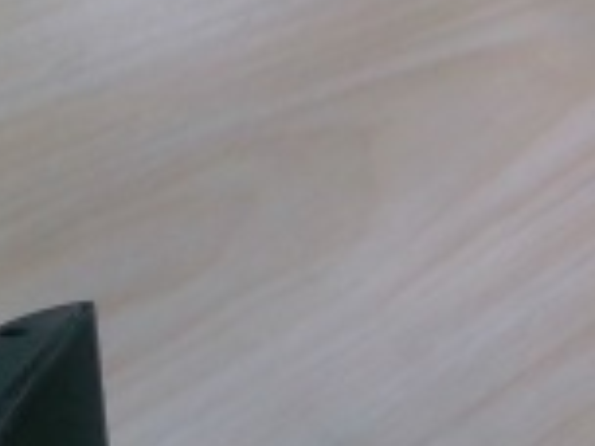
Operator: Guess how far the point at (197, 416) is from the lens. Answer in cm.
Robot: The point at (197, 416) sits about 15.5 cm away.
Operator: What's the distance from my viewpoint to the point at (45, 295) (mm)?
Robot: The point at (45, 295) sits about 166 mm away.
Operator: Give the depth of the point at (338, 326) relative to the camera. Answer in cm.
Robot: About 16.6 cm.
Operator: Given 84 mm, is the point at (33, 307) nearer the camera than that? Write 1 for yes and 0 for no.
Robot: 0
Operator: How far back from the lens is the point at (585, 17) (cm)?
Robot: About 21.4 cm.
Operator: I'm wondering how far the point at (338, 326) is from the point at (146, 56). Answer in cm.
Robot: I get 7.9 cm.
